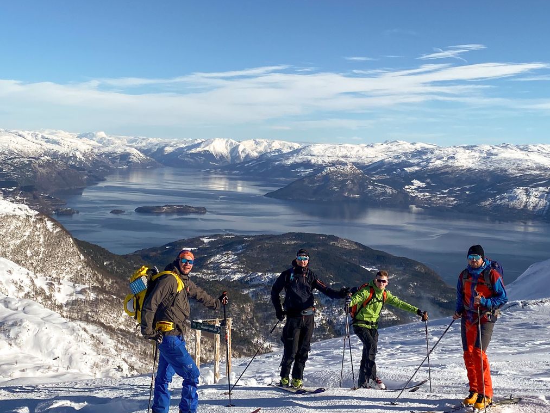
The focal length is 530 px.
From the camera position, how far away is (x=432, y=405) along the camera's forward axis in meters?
8.87

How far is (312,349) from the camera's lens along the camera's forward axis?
20382mm

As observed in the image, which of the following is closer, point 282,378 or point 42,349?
point 282,378

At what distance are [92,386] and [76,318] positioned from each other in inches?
1832

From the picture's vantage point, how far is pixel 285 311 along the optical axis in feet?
35.4

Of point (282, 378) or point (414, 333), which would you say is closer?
point (282, 378)

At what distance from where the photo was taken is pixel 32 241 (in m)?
65.8

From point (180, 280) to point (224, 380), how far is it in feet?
19.1

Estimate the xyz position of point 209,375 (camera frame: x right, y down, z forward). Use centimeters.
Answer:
(-174, 466, 1501)

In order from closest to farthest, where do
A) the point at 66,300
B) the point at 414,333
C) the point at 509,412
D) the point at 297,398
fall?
the point at 509,412 → the point at 297,398 → the point at 414,333 → the point at 66,300

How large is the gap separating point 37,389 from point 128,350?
1408 inches

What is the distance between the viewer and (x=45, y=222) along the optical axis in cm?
6867

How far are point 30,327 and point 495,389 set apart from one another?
30.7 meters

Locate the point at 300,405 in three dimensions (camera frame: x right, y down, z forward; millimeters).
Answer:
(499, 3501, 9468)

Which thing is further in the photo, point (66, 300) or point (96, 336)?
point (66, 300)

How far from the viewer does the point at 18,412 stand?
401 inches

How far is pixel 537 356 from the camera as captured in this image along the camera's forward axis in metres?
13.5

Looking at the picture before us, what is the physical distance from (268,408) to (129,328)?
5446 centimetres

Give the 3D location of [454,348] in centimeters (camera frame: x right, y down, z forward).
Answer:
(583, 458, 1674)

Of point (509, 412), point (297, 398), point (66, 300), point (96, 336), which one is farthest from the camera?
point (66, 300)

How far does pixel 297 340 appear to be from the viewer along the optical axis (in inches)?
422

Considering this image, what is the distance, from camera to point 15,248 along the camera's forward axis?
6384 centimetres

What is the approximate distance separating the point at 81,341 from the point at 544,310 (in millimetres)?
27120
